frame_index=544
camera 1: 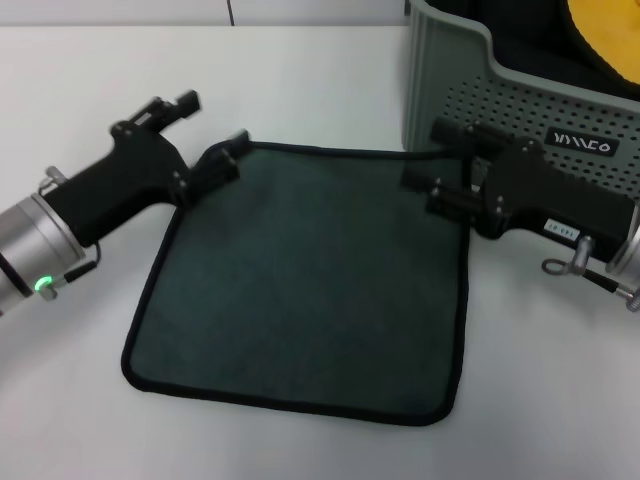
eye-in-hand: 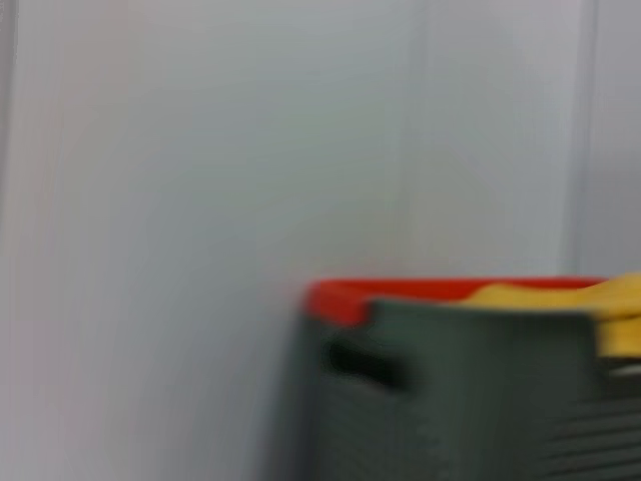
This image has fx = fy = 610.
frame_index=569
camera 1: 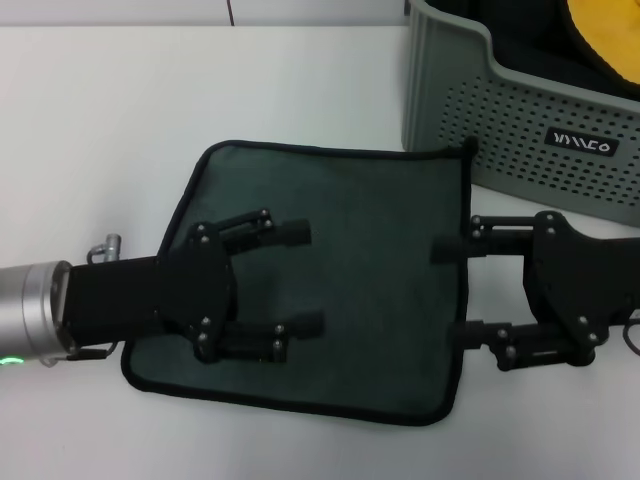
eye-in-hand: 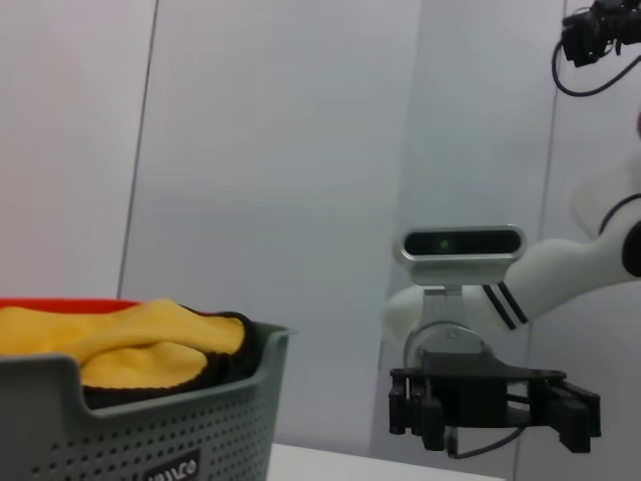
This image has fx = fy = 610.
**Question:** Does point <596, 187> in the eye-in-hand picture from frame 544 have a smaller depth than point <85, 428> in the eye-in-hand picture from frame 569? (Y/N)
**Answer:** N

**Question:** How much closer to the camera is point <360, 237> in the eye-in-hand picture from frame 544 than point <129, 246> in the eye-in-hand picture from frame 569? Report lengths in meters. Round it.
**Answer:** 0.35 meters

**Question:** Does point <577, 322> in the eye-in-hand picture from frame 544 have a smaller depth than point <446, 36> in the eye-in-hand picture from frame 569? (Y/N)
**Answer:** Y

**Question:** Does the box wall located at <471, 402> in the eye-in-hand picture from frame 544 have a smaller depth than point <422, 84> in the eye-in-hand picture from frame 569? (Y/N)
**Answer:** Y

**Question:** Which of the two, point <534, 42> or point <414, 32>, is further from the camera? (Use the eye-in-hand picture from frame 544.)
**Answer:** Point <534, 42>

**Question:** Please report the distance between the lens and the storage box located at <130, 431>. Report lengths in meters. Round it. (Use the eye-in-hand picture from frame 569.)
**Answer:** 0.38 meters

